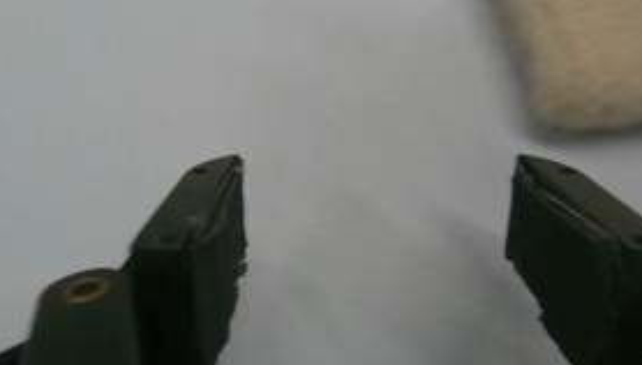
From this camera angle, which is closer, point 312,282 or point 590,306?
point 590,306

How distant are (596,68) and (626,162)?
0.087ft

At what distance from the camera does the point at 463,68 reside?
5.66 inches

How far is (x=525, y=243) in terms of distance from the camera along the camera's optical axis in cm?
8.8

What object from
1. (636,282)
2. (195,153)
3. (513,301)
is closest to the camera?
(636,282)

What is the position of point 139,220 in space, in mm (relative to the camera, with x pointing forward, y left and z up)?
(132, 47, -10)

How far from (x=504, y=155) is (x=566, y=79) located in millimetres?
24

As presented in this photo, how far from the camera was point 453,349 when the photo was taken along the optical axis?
0.11 meters

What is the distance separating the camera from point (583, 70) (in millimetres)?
118

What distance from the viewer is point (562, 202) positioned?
7.9 centimetres

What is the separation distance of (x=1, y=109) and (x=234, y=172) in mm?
104

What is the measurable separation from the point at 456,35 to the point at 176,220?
4.34 inches

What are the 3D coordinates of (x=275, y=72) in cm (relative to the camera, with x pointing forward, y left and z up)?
(14.9, 1.3, 3.3)

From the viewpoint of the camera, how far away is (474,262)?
0.387 ft

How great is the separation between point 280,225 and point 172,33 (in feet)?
0.26

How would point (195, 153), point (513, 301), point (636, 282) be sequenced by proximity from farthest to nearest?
point (195, 153) > point (513, 301) > point (636, 282)

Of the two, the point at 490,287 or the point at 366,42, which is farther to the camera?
the point at 366,42

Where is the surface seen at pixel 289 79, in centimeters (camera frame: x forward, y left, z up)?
(14.7, 0.9, 3.0)

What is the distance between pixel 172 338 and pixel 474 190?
0.08 metres

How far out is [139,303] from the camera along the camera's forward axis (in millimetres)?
68

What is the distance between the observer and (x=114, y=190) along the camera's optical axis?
136 mm

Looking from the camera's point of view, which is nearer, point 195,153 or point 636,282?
point 636,282

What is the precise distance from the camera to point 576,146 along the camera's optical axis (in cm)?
12.9
